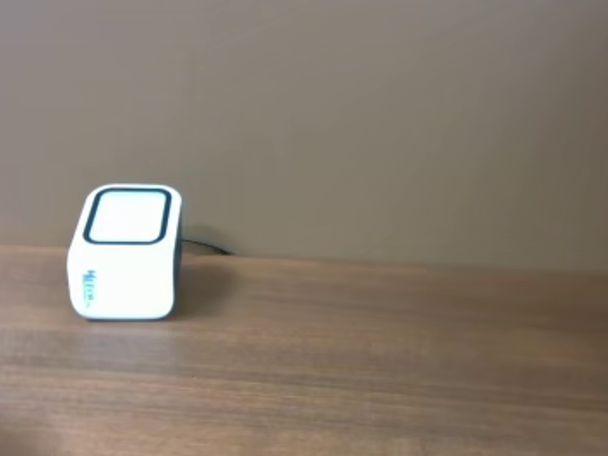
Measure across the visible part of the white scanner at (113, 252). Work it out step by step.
True size ≈ 9.3 cm
Edges: (69, 252), (178, 252)
Size in pixels = 178 - 69 = 109 px
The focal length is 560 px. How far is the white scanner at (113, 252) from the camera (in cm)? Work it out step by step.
Depth = focal length * true size / size in pixels = 560 * 9.3 / 109 = 47.8 cm
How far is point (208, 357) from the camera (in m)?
0.448
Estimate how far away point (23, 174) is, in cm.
60.0
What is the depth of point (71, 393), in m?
0.400
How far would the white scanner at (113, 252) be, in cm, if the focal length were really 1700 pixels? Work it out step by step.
Depth = focal length * true size / size in pixels = 1700 * 9.3 / 109 = 145.0 cm
